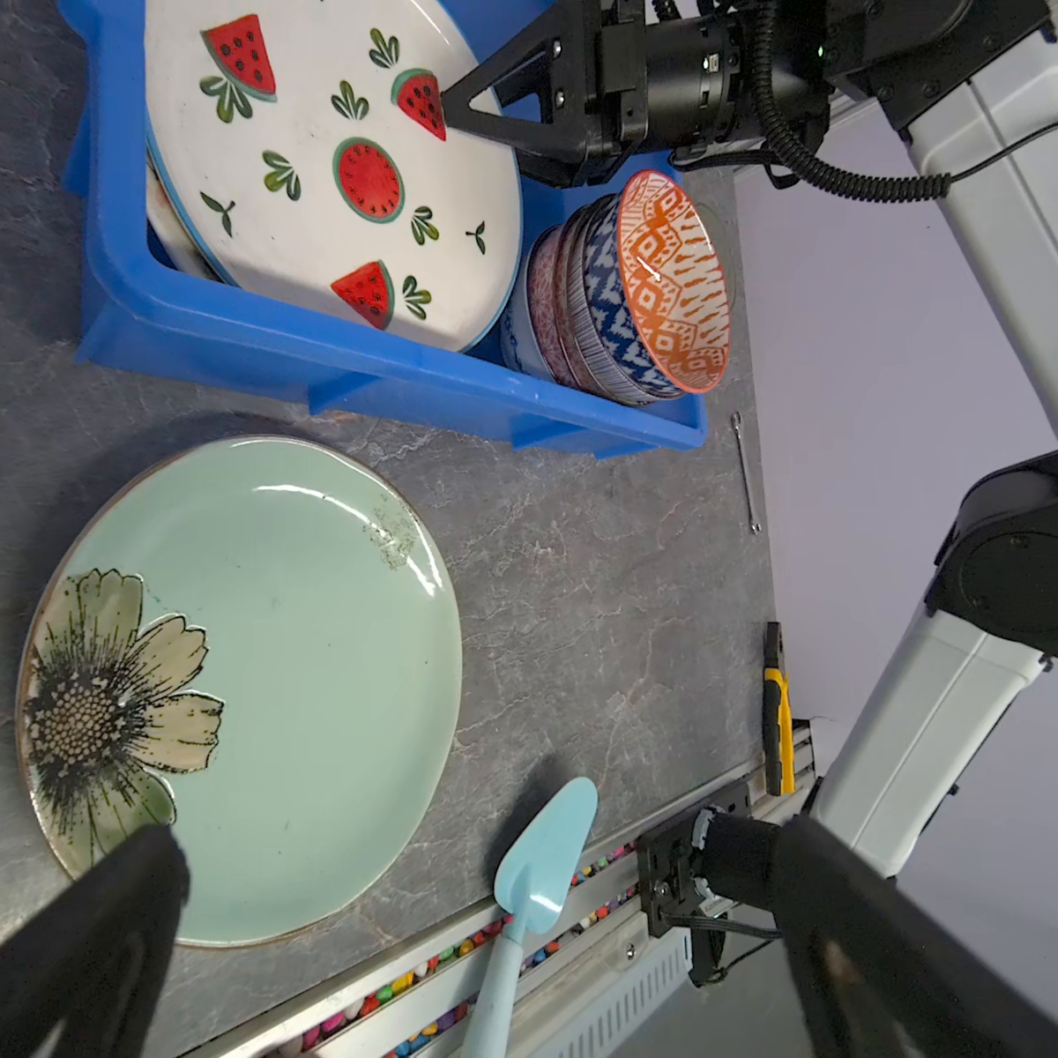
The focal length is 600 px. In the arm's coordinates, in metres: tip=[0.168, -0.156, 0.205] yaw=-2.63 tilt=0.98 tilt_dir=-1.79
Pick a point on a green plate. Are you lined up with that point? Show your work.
Green plate: pixel (240, 666)
Where the gripper would land if it went straight down: (110, 742)
Offset right in the picture ~ 0.049 m
Offset up in the picture ~ 0.024 m
Picture right, in the arm's axes = (cos(yaw), sin(yaw)) = (cos(-2.63), sin(-2.63)) = (-0.872, -0.490)
Picture up, in the arm's axes = (-sin(yaw), cos(yaw)) = (0.490, -0.872)
Move = offset right * picture right + offset up * picture up = 0.049 * (-0.872, -0.490) + 0.024 * (0.490, -0.872) = (-0.031, -0.045) m
Target = tip + move = (0.168, -0.156) + (-0.031, -0.045) = (0.137, -0.201) m
Length of the move = sqrt((-0.031)**2 + (-0.045)**2) = 0.055 m
Lined up (within 0.02 m)? 0.055 >= 0.02, so no
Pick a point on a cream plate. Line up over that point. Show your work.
Cream plate: pixel (352, 211)
Where the gripper would land if it went straight down: (110, 742)
Offset right in the picture ~ 0.078 m
Offset up in the picture ~ 0.234 m
Picture right, in the arm's axes = (cos(yaw), sin(yaw)) = (cos(-2.63), sin(-2.63)) = (-0.872, -0.490)
Picture up, in the arm's axes = (-sin(yaw), cos(yaw)) = (0.490, -0.872)
Move = offset right * picture right + offset up * picture up = 0.078 * (-0.872, -0.490) + 0.234 * (0.490, -0.872) = (0.047, -0.242) m
Target = tip + move = (0.168, -0.156) + (0.047, -0.242) = (0.215, -0.398) m
Length of the move = sqrt(0.047**2 + (-0.242)**2) = 0.247 m
Lined up before the move (within 0.02 m)? 0.247 >= 0.02, so no
